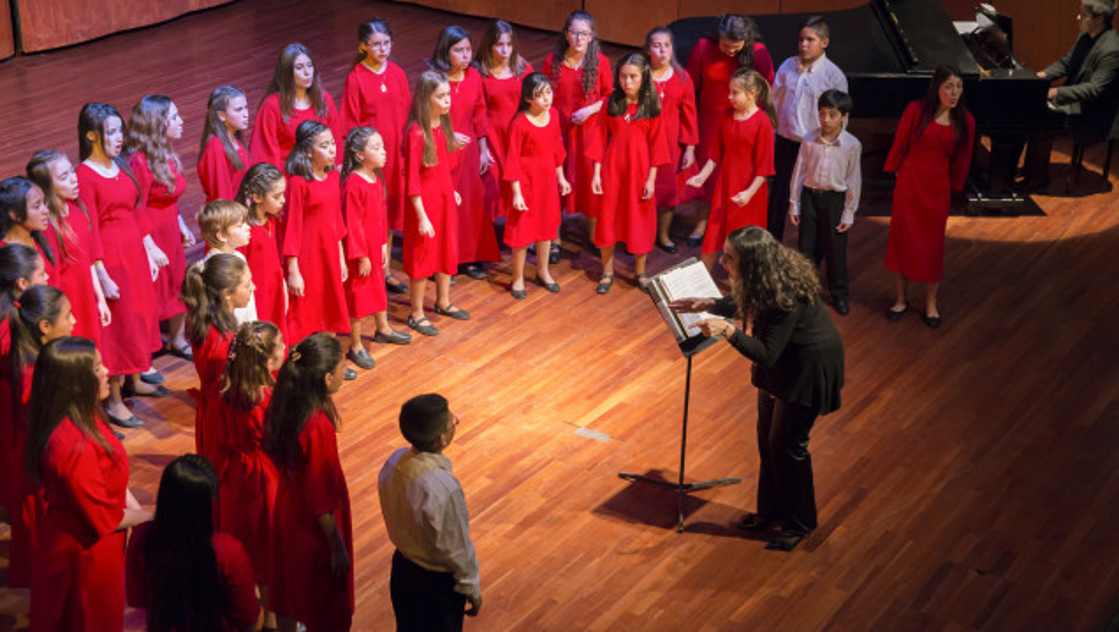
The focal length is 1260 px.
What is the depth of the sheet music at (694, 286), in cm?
455.5
